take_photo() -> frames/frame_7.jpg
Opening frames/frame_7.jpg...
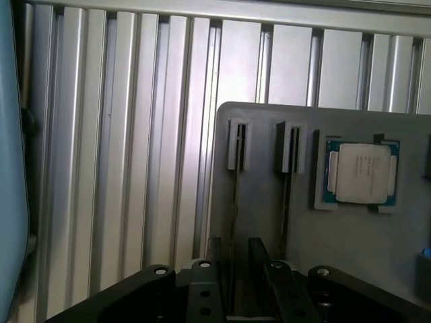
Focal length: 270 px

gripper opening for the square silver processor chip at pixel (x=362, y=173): 39 millimetres.
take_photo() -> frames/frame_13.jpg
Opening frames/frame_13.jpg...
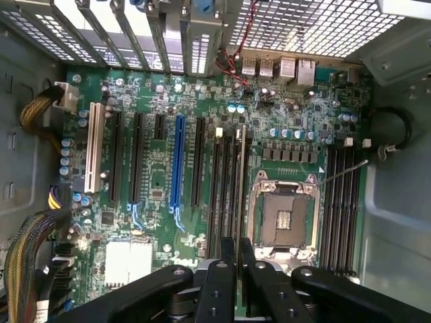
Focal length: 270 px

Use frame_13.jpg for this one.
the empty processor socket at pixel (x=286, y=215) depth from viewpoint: 282 millimetres.
